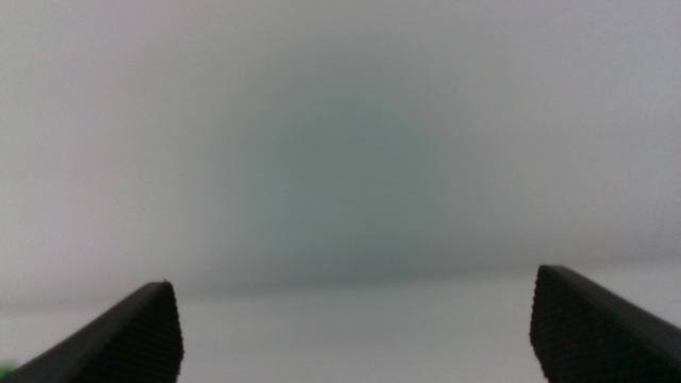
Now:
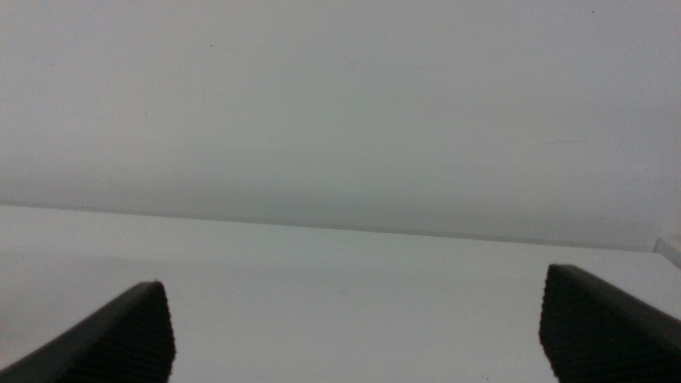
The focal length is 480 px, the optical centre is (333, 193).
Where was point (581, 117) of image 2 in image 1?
[591, 141]
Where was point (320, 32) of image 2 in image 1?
[324, 105]
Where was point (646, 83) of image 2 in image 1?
[649, 98]
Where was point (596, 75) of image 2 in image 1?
[597, 98]
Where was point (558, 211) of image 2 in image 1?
[588, 235]
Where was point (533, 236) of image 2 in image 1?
[569, 264]
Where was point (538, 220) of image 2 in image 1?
[571, 247]
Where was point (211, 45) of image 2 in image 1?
[226, 134]
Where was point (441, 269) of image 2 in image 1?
[479, 314]
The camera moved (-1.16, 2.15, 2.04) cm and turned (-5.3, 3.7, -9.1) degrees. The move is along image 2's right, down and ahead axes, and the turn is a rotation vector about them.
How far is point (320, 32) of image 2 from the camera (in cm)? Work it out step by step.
Same point in image 1: (324, 105)
Lens distortion: small
With the camera's turn undone = (324, 105) rotated by (5.3, -3.7, 9.1) degrees = (310, 55)
Parallax in y = 55 - 32 = 23 px
Pixels from centre = 55 - 193 = -138 px
Depth = (focal length * move down - pixels from centre * move ahead) / parallax = (480 * 2.15 - (-138) * 2.04) / 23 = (1032 - (-281.52)) / 23 = 1313.52 / 23 = 57.1 cm
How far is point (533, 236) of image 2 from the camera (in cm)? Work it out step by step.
Same point in image 1: (569, 264)
Lens distortion: small
With the camera's turn undone = (569, 264) rotated by (5.3, -3.7, 9.1) degrees = (519, 250)
Parallax in x = 519 - 533 = -14 px
Pixels from centre = 519 - 333 = 186 px
Depth = (focal length * move right - pixels from centre * move ahead) / parallax = (480 * (-1.16) - 186 * 2.04) / (-14) = (-556.8 - 379.44) / (-14) = -936.24 / (-14) = 66.9 cm
